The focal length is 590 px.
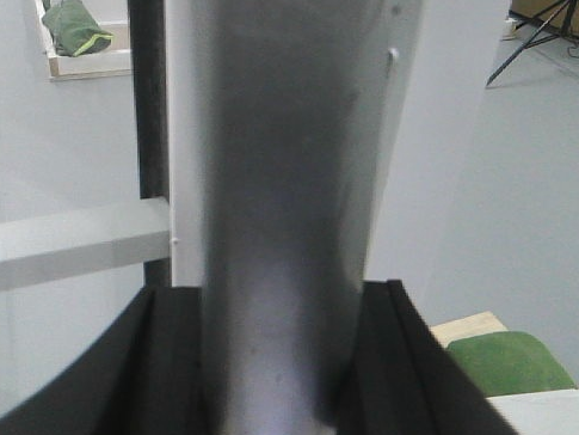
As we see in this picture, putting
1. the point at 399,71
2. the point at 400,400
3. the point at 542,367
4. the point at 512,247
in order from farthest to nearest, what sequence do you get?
1. the point at 512,247
2. the point at 542,367
3. the point at 399,71
4. the point at 400,400

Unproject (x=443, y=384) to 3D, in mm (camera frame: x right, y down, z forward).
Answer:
(22, 24, 87)

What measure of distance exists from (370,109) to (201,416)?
5.3 cm

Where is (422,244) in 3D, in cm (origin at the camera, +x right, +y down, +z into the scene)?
(5.2, 1.0, 23.5)

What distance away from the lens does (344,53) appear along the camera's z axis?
0.076m

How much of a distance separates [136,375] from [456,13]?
0.147 meters

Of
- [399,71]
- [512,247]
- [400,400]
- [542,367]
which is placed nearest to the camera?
[400,400]

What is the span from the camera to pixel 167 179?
0.226 meters

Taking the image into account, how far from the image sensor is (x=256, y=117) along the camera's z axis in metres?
0.078

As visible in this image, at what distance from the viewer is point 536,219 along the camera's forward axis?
1750mm

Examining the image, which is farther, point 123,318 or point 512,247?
point 512,247

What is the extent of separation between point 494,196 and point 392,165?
5.642 ft

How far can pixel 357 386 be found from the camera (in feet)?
0.292

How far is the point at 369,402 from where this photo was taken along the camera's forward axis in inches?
3.31

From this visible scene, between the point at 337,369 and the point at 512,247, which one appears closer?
the point at 337,369

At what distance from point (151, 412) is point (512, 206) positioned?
1840 millimetres

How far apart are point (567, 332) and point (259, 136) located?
1.496 meters

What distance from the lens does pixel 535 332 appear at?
1.403m

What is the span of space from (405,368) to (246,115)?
0.145ft

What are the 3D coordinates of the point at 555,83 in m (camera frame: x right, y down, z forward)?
(1.128, -0.572, 2.524)

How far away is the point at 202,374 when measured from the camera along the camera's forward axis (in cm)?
9.5

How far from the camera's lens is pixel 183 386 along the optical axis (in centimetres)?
8.7

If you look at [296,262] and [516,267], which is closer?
[296,262]
